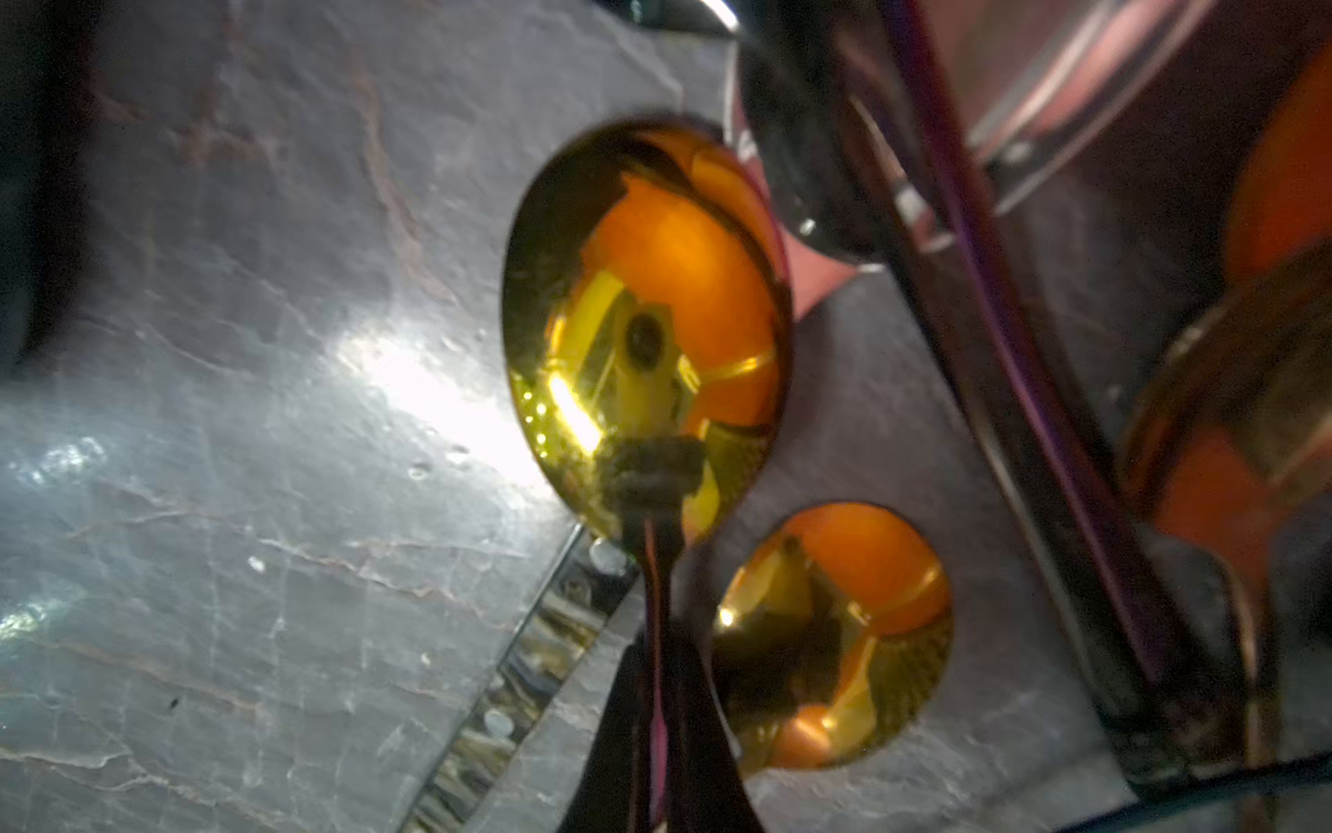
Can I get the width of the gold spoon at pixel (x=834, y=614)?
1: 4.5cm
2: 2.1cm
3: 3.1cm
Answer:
1
